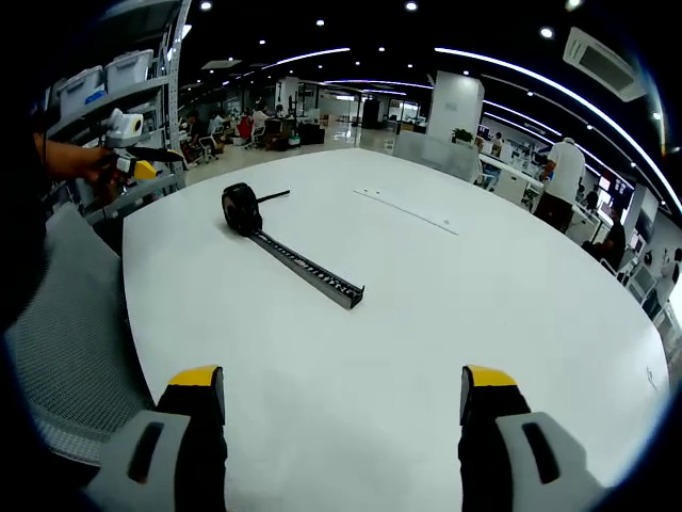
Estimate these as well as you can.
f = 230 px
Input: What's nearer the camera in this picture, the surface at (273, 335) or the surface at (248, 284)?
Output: the surface at (273, 335)
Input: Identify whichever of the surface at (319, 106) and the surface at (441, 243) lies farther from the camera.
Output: the surface at (319, 106)
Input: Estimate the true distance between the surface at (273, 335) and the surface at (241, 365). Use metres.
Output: 0.051m
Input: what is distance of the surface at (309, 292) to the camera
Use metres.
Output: 0.292m
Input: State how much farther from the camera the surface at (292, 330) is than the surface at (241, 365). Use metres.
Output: 0.043m
